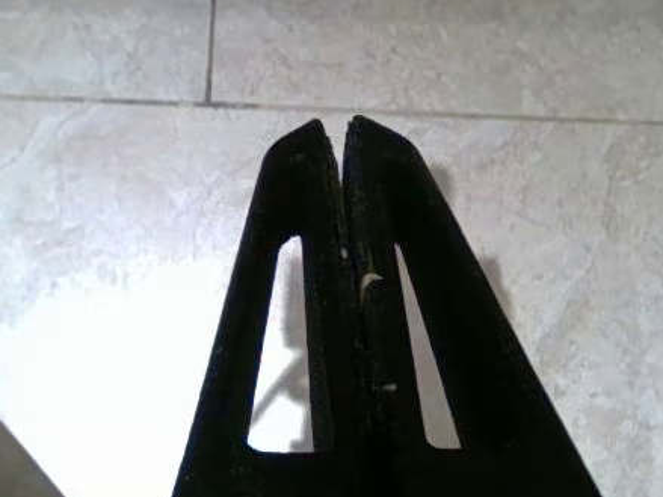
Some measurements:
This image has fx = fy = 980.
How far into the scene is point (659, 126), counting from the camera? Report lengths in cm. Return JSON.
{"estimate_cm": 61.7}
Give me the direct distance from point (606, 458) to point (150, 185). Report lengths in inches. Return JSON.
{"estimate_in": 12.5}
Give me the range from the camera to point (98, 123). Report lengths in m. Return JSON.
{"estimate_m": 0.593}
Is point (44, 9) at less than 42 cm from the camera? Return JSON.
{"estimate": false}
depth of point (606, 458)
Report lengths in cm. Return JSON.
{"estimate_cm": 59.8}
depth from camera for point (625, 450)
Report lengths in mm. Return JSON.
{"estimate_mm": 599}
